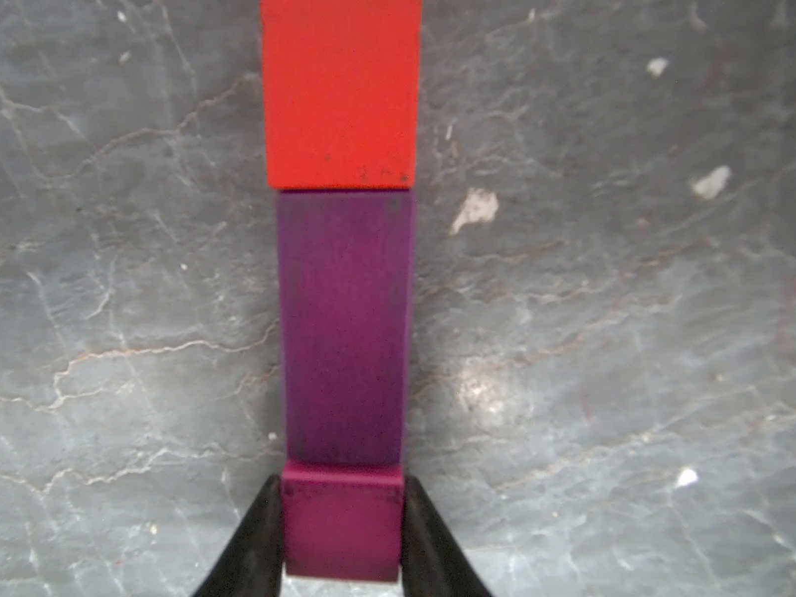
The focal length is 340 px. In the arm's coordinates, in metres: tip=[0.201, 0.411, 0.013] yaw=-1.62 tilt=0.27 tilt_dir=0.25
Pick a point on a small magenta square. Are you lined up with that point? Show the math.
Small magenta square: pixel (342, 510)
Going straight down, the gripper lands at: (352, 490)
Offset right in the picture ≈ -0.001 m
Offset up in the picture ≈ 0.008 m, ignoring height (the point only appears below the landing spot because of the viewpoint)
Picture right, in the arm's axes = (cos(yaw), sin(yaw)) = (cos(-1.62), sin(-1.62)) = (-0.049, -0.999)
Picture up, in the arm's axes = (-sin(yaw), cos(yaw)) = (0.999, -0.049)
Move = offset right × picture right + offset up × picture up = -0.001 × (-0.049, -0.999) + 0.008 × (0.999, -0.049) = (0.008, 0.001) m
Target = tip + move = (0.201, 0.411) + (0.008, 0.001) = (0.209, 0.412) m
Length of the move = √(0.008² + 0.001²) = 0.008 m
Lined up (within 0.02 m)? 0.008 < 0.02, so yes
